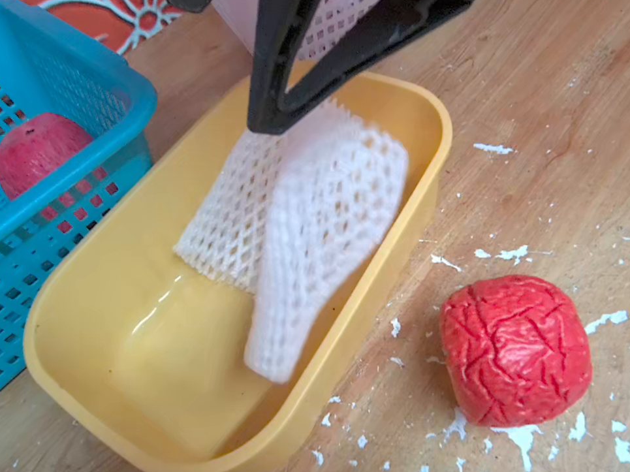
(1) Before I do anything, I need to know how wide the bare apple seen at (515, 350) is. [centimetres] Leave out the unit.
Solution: 5.9
